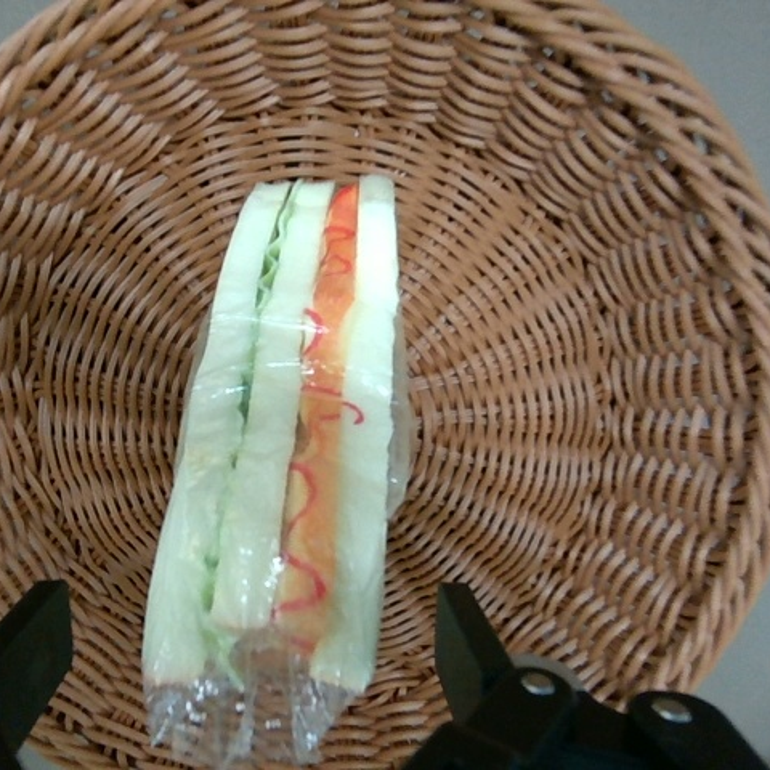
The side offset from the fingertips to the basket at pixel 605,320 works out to 12 cm right.
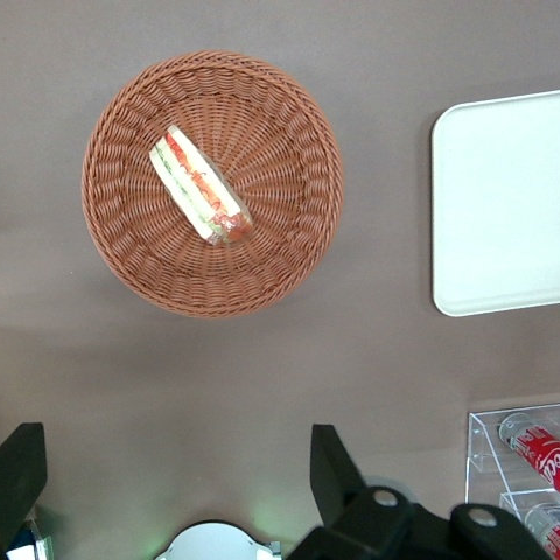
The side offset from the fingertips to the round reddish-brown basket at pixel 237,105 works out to 4 cm right.
